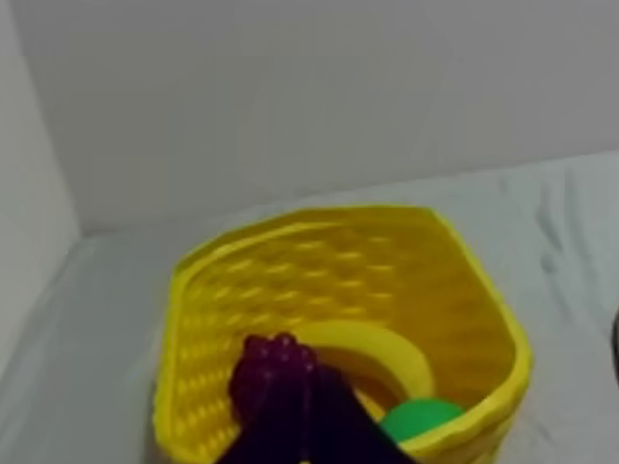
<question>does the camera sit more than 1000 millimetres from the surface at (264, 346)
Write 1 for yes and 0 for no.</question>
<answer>0</answer>
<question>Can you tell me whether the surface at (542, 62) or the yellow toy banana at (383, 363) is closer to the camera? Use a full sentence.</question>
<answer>Of the two, the surface at (542, 62) and the yellow toy banana at (383, 363), the one nearest the camera is the yellow toy banana at (383, 363).</answer>
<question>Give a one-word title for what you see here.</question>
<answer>Playtime</answer>
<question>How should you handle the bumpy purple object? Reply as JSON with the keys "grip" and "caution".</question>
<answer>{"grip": "close gently around its sides from above", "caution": "avoid squeezing hard or bumping the container's walls"}</answer>
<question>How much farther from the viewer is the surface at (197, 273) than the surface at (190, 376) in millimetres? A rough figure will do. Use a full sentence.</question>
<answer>From the viewpoint, the surface at (197, 273) is farther than the surface at (190, 376) by approximately 58 millimetres.</answer>
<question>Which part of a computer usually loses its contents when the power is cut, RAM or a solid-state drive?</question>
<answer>RAM</answer>
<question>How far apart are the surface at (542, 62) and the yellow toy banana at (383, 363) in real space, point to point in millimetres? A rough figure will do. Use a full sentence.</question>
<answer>distance from the surface at (542, 62) to the yellow toy banana at (383, 363) is roughly 466 millimetres</answer>
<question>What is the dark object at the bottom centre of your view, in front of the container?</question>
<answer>It looks like part of my own gripper.</answer>
